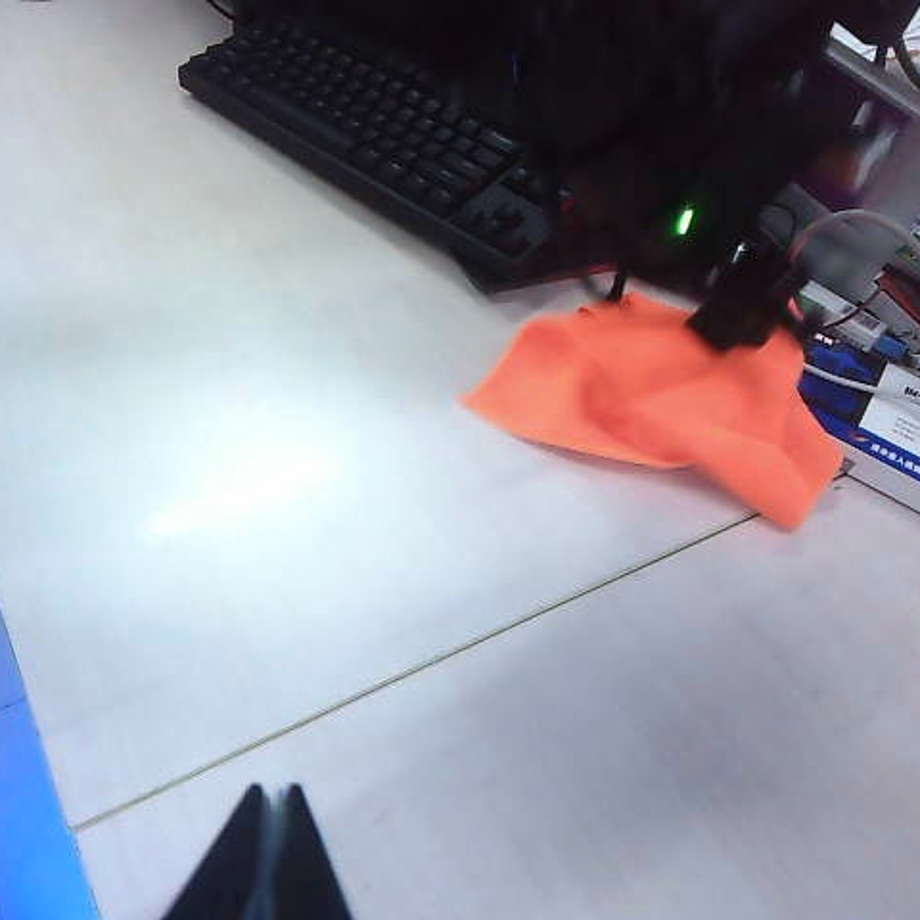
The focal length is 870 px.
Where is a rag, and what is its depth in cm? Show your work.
Position in the image: (650, 393)
Opposite edges: (514, 339), (838, 447)
Apparent span = √((838 − 514)² + (447 − 339)²) = 342 px
Real span ≈ 21.1 cm
Depth = focal length × real span / apparent span = 870 × 21.1 / 342 = 53.7 cm
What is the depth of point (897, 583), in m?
0.51
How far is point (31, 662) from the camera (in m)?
0.43
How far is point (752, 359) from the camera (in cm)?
54.8
